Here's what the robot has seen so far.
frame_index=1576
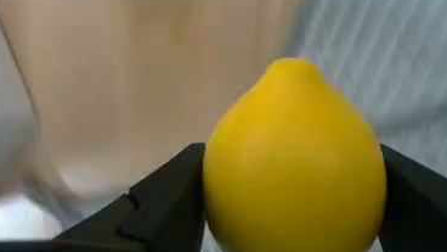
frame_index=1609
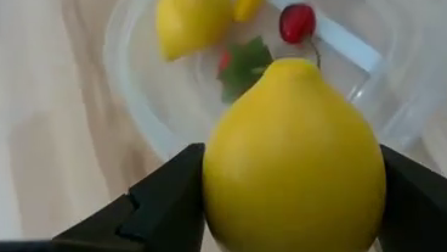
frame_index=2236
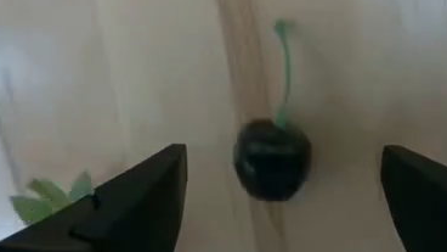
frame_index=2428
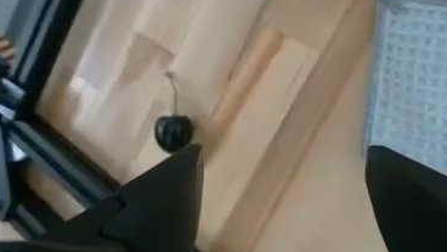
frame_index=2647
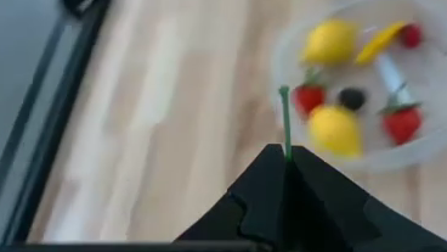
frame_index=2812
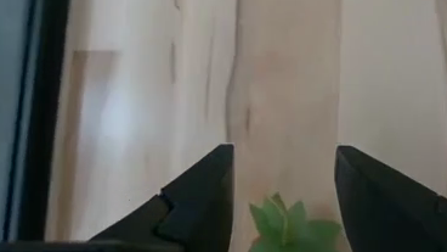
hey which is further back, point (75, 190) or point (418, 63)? Between point (75, 190) and point (418, 63), the more distant from the lens is point (75, 190).
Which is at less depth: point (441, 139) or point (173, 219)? When point (441, 139) and point (173, 219) are compared by distance to the camera, the closer is point (173, 219).
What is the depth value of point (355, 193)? The distance between the camera and point (355, 193) comes out to 90 mm.
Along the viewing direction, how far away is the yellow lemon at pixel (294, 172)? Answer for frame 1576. From where the picture was taken, the yellow lemon at pixel (294, 172) is about 93 mm away.
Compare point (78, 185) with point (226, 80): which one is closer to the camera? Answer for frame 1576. In the comparison between point (78, 185) and point (226, 80), the closer to the camera is point (226, 80).
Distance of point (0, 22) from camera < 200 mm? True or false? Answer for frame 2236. true
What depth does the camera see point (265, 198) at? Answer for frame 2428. Point (265, 198) has a depth from the camera of 264 mm.
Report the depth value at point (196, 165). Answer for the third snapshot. By my estimate, point (196, 165) is 140 mm from the camera.
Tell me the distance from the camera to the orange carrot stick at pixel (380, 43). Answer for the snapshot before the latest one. The camera is separated from the orange carrot stick at pixel (380, 43) by 368 mm.
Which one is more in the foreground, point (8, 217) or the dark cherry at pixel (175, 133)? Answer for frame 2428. Depth-wise, of point (8, 217) and the dark cherry at pixel (175, 133), the nearer is the dark cherry at pixel (175, 133).
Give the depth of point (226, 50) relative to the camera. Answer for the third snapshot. The range from the camera to point (226, 50) is 127 mm.
